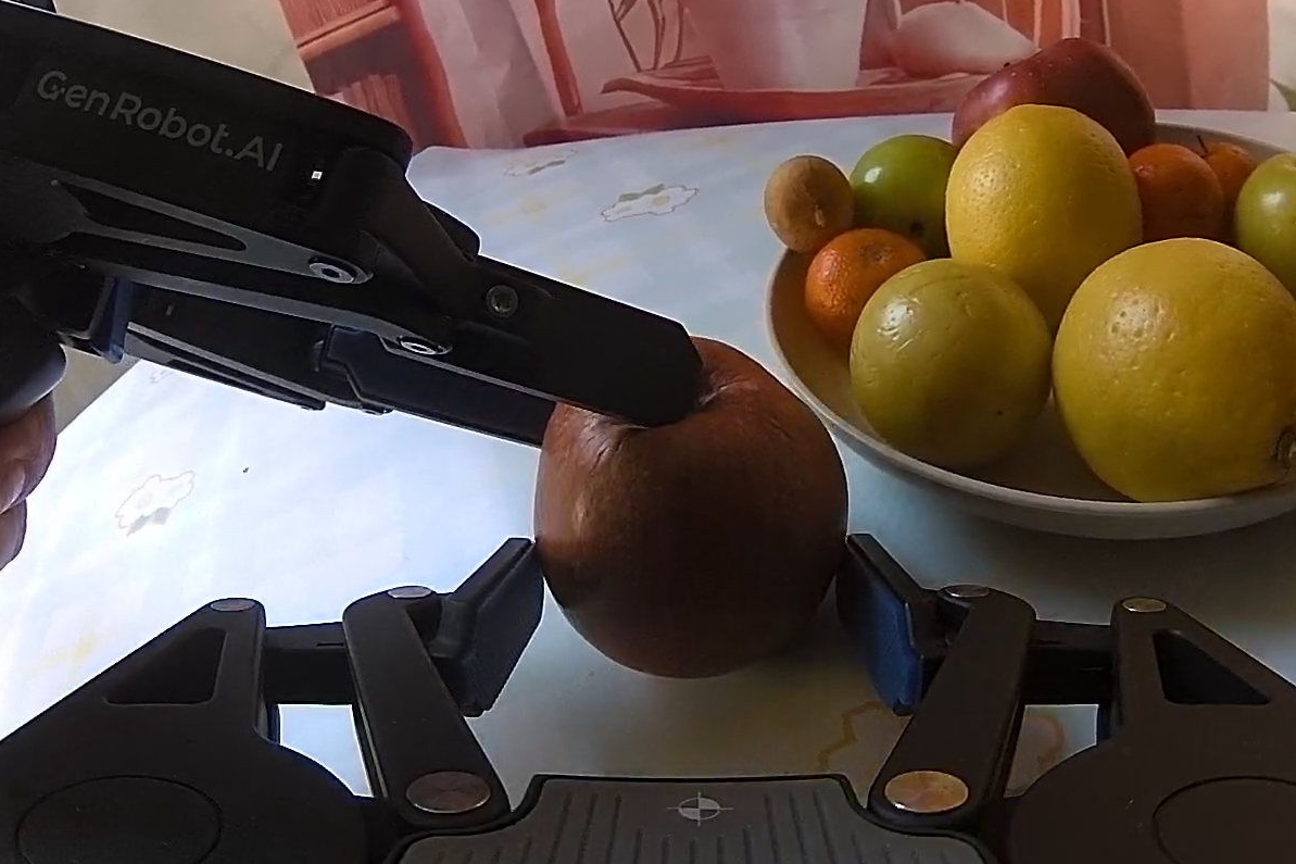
Operator: To reach the brown apple, which way would the white oval bowl seen at <999, 491> need to slide across the image, right or left? Format: JSON
Robot: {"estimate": "left"}
Operator: Do you think the brown apple is narrow enough for the gripper fingers if they open to 0.1 meters? Format: JSON
Robot: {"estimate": true}
